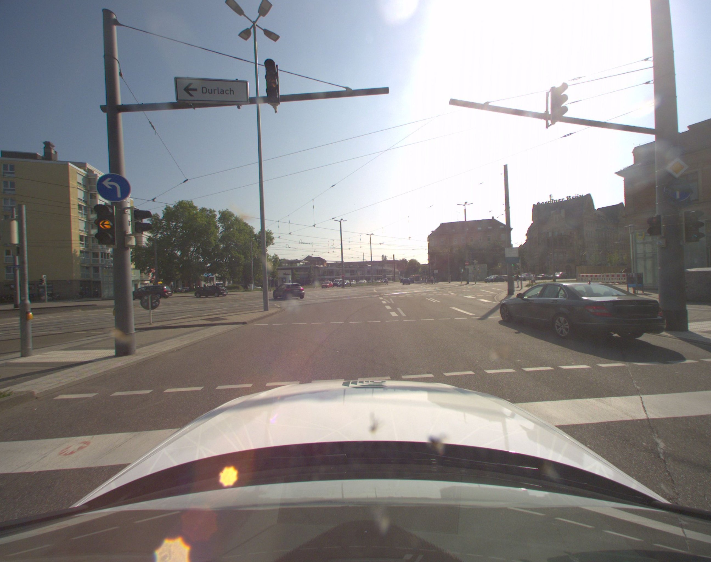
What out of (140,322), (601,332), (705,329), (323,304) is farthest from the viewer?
(323,304)

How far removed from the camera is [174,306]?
65.0 feet

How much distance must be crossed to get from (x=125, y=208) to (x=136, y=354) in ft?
10.3

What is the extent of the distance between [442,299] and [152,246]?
60.1m

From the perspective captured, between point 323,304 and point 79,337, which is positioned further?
point 323,304

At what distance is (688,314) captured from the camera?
898cm

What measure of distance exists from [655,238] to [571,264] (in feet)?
298

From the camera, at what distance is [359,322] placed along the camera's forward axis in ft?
32.1

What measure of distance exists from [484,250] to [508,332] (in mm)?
75858

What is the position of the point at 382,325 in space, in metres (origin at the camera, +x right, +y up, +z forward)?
(0.73, -1.54, 8.95)

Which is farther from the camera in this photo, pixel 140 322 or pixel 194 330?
pixel 140 322

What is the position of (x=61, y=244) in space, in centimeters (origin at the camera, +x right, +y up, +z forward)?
(-4996, 575, 4447)

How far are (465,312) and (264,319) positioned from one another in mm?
8879

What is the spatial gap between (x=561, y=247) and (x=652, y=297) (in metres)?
88.9

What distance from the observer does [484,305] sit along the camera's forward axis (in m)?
15.0

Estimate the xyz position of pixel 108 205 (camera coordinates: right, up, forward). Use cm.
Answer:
(-521, 150, 549)

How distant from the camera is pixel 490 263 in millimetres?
77003

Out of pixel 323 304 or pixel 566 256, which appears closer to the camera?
pixel 323 304

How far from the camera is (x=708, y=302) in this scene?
10969 mm

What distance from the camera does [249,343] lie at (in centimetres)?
673

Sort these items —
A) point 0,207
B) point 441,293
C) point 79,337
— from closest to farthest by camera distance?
point 79,337, point 441,293, point 0,207

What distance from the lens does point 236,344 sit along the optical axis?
6.67 metres

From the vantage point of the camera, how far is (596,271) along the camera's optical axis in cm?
3412
